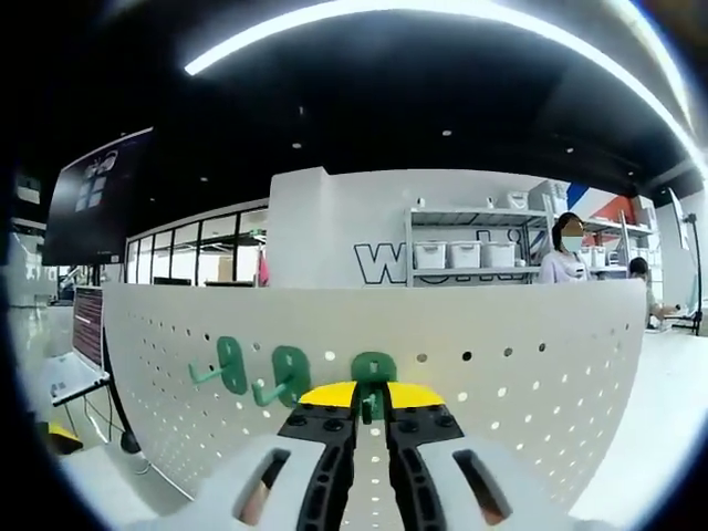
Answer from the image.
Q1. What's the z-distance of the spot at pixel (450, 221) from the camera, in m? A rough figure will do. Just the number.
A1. 2.34

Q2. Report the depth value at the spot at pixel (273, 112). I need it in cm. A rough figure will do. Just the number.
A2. 180

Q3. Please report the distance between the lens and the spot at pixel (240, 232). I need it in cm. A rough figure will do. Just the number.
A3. 352

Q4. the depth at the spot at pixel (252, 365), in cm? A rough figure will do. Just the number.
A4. 14

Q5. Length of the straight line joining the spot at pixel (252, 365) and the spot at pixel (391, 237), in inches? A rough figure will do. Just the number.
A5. 99

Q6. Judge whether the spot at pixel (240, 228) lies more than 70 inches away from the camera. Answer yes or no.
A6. Yes

